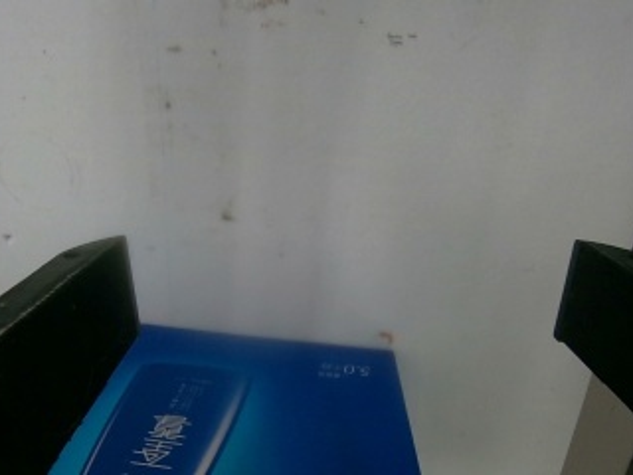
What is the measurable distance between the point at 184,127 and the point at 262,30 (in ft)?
0.238

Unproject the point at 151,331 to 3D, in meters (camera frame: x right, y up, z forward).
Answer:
(-0.114, -0.065, 0.292)

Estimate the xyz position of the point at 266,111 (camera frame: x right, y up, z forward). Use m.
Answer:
(-0.030, 0.075, 0.255)

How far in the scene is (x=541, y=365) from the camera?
30.2 centimetres

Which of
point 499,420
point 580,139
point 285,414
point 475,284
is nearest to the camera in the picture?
point 285,414

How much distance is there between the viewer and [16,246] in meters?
0.288

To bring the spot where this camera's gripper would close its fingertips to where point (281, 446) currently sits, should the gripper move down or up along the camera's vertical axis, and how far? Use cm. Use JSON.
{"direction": "down", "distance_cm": 9.4}

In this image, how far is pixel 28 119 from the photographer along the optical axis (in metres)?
0.261

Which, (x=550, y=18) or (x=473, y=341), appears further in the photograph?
(x=473, y=341)

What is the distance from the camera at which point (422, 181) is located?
0.869ft

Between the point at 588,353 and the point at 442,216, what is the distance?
7.40 inches

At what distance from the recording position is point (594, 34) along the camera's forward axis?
0.237 m

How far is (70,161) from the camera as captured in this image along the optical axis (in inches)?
10.56

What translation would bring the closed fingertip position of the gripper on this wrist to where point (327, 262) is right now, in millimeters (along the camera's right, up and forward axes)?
(1, -9, 170)

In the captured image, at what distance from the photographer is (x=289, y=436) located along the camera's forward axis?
0.702ft

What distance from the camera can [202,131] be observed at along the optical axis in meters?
0.260

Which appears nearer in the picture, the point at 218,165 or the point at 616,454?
the point at 218,165

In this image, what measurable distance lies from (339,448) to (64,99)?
0.254 metres

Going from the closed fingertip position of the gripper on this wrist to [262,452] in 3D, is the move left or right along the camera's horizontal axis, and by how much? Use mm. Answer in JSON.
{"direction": "left", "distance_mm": 32}

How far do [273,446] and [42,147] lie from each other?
229mm

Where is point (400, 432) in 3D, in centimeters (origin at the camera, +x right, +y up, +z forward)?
(4.4, -10.2, 22.6)

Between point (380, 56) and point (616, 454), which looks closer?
point (380, 56)

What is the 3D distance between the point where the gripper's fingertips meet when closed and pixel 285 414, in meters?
0.146

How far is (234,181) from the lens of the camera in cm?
26.9

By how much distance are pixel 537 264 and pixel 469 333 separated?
63 mm

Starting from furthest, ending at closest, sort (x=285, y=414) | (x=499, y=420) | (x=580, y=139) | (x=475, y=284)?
(x=499, y=420)
(x=475, y=284)
(x=580, y=139)
(x=285, y=414)

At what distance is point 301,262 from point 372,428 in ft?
0.359
